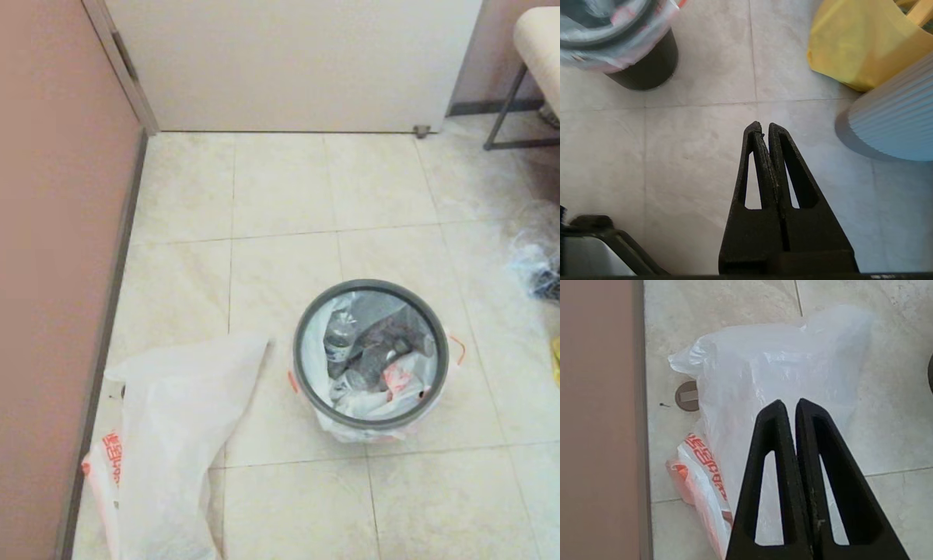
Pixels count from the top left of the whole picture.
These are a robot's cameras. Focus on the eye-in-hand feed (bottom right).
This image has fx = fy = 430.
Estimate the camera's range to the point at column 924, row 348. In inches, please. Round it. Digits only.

32

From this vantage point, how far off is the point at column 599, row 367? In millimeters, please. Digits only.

566

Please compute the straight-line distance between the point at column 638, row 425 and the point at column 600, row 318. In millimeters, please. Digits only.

175

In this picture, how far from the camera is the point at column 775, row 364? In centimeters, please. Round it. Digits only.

60

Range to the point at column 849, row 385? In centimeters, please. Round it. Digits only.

69

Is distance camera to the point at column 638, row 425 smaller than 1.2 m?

yes

